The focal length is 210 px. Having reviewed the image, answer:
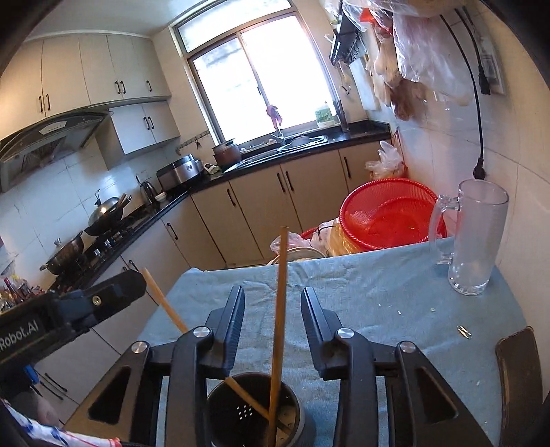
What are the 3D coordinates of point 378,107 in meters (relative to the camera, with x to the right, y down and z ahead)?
(0.632, -0.768, 0.957)

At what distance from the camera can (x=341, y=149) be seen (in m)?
1.085

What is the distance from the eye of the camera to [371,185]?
67.4 centimetres

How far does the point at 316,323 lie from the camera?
8.3 centimetres

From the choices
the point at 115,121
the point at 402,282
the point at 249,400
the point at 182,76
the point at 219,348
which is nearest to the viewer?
the point at 219,348

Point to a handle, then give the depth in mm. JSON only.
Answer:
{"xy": [433, 230], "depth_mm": 227}

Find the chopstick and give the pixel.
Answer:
(279, 309)

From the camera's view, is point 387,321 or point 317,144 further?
point 317,144

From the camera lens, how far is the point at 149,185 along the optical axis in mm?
1535

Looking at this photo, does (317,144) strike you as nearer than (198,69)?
Yes

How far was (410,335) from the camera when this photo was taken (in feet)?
0.670

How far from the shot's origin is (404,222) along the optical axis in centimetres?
62.1

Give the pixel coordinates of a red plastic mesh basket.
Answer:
(388, 213)

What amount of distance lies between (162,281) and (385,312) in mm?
1200

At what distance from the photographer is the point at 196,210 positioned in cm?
152.0

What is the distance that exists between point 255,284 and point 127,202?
40.25 inches

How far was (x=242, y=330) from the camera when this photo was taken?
0.315 m

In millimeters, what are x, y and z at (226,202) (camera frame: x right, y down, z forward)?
(-320, -248, 1445)

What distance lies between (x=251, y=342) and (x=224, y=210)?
4.214ft

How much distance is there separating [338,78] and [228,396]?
181.3cm
